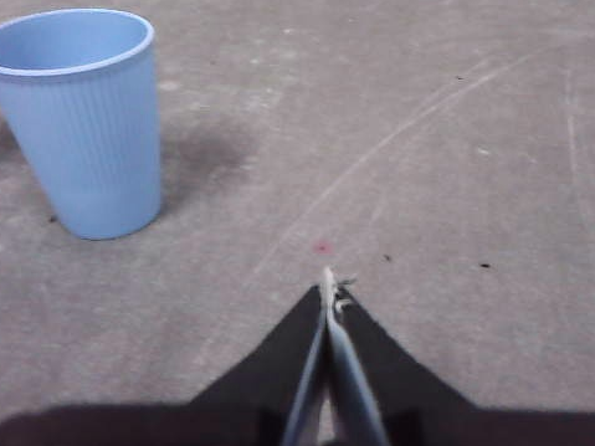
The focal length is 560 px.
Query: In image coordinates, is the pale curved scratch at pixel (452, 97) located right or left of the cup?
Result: Right
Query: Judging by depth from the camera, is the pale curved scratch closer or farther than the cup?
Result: Farther
